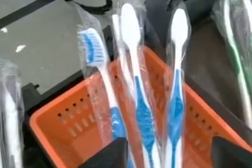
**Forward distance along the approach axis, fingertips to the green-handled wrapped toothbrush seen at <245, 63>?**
To be level with the green-handled wrapped toothbrush seen at <245, 63>, the gripper must still advance 126 mm.

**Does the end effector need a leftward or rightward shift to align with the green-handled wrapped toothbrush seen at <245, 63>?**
To grasp the green-handled wrapped toothbrush seen at <245, 63>, the jaws have to slide right.

